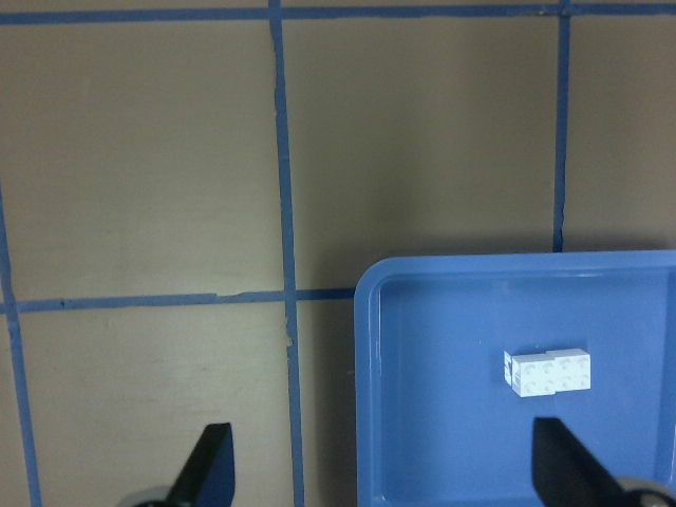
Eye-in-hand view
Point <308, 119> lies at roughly 41.0 cm from the camera.
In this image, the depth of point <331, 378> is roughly 44.2 cm.
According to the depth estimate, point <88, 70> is 39.6 cm from the camera.
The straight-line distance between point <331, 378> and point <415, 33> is 30.6 cm.
